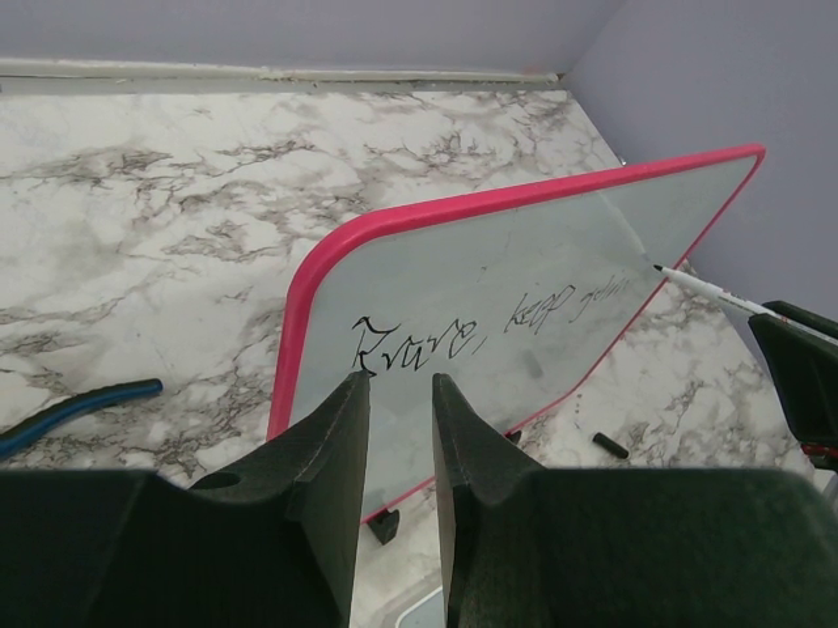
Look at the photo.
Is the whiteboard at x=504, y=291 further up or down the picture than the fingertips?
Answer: up
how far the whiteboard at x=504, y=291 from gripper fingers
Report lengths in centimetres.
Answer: 9.6
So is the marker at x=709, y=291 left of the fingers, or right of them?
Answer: right
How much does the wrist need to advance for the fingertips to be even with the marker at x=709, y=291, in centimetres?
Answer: 14.5
